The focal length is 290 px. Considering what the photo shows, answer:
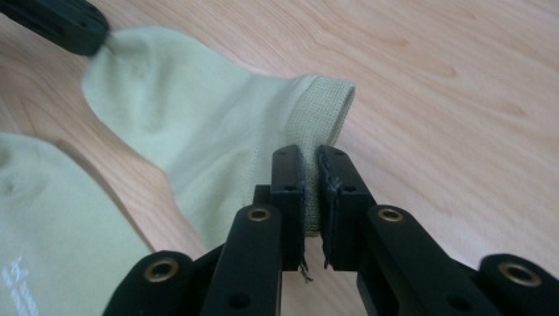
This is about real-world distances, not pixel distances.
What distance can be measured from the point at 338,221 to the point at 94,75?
0.190m

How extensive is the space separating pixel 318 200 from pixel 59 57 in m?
0.229

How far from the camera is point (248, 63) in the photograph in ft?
0.683

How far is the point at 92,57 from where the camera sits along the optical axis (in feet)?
0.613

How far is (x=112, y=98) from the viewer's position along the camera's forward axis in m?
0.188

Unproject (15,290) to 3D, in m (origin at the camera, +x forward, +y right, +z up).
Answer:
(0.144, -0.133, -0.067)

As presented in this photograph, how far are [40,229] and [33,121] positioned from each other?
3.02 inches

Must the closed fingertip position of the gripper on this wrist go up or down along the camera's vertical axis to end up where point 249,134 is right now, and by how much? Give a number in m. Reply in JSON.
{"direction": "up", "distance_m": 0.021}

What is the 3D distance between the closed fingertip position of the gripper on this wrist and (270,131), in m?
0.059

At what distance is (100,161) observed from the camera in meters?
0.176

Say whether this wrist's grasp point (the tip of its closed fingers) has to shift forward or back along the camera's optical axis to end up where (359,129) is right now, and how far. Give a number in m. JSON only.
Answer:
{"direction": "forward", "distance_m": 0.073}

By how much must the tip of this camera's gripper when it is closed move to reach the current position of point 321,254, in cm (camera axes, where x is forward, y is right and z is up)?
(4.1, 1.4, -4.5)

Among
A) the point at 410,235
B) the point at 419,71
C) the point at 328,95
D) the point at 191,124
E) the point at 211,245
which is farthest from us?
the point at 419,71

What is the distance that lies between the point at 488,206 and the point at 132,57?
24.3 centimetres

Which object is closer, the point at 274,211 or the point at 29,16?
the point at 274,211

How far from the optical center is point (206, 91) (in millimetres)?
191

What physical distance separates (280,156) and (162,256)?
0.054m

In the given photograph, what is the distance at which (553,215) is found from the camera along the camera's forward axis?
0.533 ft

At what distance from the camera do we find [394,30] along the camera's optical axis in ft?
0.731

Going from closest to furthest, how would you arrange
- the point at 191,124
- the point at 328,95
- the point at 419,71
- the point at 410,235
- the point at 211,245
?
1. the point at 410,235
2. the point at 328,95
3. the point at 211,245
4. the point at 191,124
5. the point at 419,71

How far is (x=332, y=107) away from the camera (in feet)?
0.404

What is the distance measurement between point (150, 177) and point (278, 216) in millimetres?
126

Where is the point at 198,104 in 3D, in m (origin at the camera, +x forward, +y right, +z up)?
(0.188, -0.053, 0.035)

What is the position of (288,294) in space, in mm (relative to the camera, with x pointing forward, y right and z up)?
(145, 5, -69)

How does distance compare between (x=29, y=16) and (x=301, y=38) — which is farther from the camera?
(x=301, y=38)

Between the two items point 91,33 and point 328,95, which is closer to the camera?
point 328,95

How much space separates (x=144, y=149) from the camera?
178mm
